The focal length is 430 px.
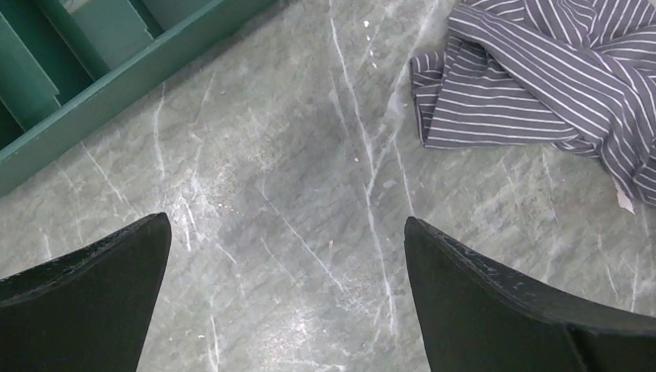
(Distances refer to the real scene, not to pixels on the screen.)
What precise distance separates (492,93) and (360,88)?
0.087 metres

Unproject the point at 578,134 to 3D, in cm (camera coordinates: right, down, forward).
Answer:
(16.9, -3.5, 29.5)

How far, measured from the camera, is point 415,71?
29.6cm

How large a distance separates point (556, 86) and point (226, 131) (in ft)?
0.705

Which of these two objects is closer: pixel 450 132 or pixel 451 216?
pixel 450 132

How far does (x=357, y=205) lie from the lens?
12.13 inches

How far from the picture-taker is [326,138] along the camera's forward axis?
30.2 cm

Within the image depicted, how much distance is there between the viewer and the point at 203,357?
1.007 feet

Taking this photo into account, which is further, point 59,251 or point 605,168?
point 605,168

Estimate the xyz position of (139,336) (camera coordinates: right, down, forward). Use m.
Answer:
(-0.055, 0.044, 0.122)

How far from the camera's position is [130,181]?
11.50 inches

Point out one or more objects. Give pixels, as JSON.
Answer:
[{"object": "green plastic compartment tray", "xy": [182, 45]}]

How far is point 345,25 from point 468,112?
0.104 m

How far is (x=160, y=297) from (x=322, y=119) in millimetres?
172

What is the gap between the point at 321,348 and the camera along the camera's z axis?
314 mm

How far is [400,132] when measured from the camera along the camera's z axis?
1.006 feet

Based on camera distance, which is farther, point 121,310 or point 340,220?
point 340,220

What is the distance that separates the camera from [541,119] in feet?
0.905
